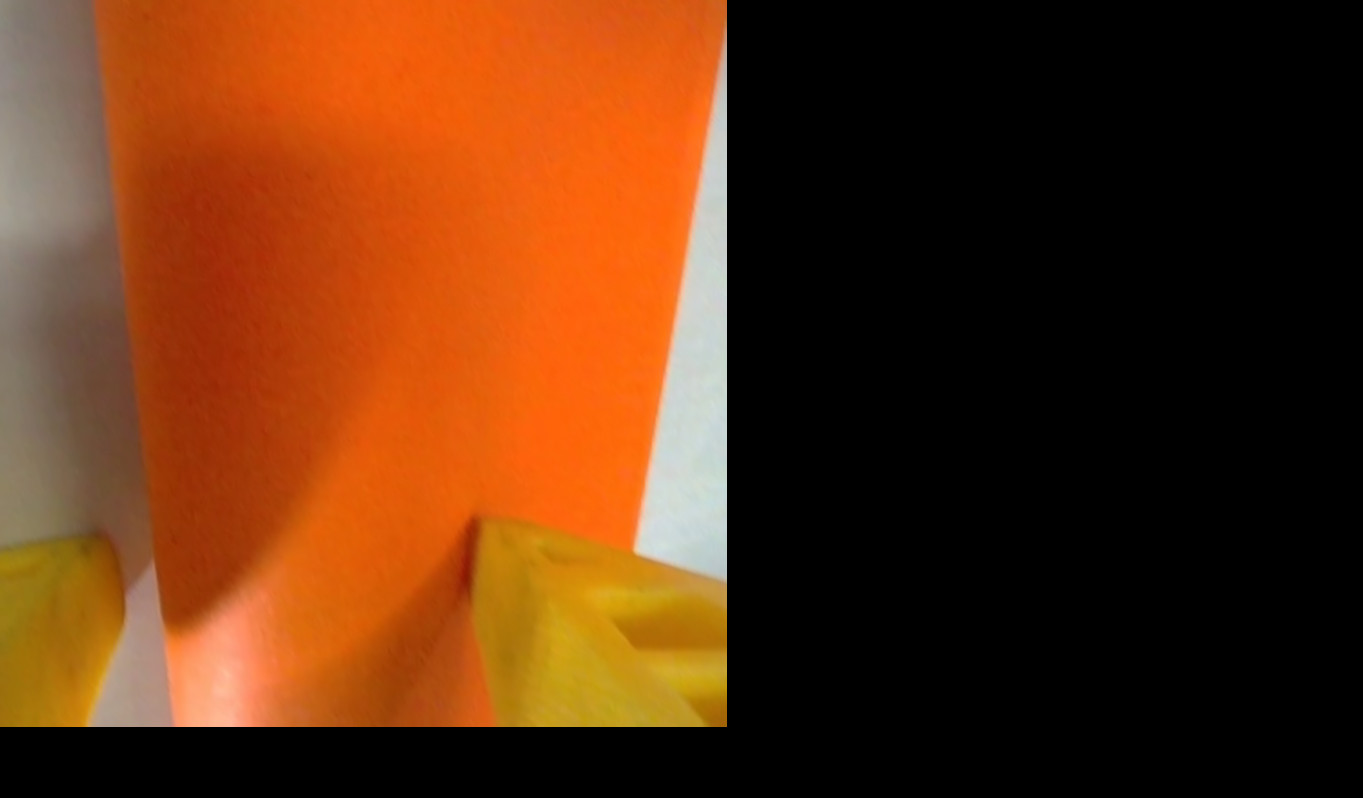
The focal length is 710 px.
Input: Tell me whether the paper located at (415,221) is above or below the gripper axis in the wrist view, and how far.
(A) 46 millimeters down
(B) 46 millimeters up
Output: B
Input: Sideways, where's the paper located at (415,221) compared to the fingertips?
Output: 14 millimeters right
